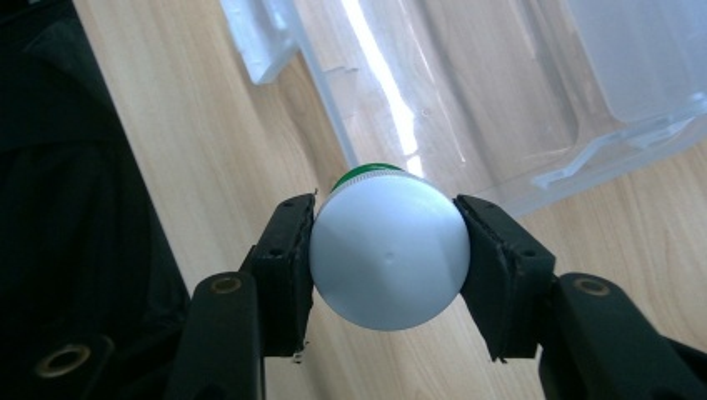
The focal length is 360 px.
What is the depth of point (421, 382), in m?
0.275
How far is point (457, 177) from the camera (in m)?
0.277
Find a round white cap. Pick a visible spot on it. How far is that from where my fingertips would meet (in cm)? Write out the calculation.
Where the fingertips would meet: at (381, 220), depth ≈ 11.2 cm
Round white cap: at (389, 247), depth ≈ 8.6 cm
Forward = object depth − fingertip depth = 8.6 − 11.2 = -2.6 cm
Right of the fingertips ≈ 0.0 cm
Down from the fingertips ≈ 0.5 cm
Straight-line distance = √(forward² + right² + down²) = √((-2.6)² + 0.0² + 0.5²) = 2.6 cm
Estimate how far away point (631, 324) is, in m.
0.057
